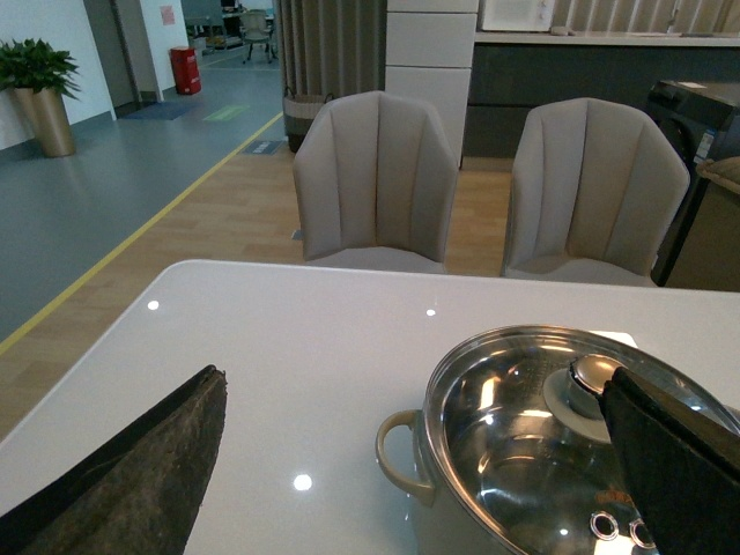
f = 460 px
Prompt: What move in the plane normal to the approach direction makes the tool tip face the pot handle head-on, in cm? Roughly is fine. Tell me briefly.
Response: Shift 3cm to the right and 22cm down.

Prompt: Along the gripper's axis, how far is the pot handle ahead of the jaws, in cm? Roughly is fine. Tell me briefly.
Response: Looks like 13cm.

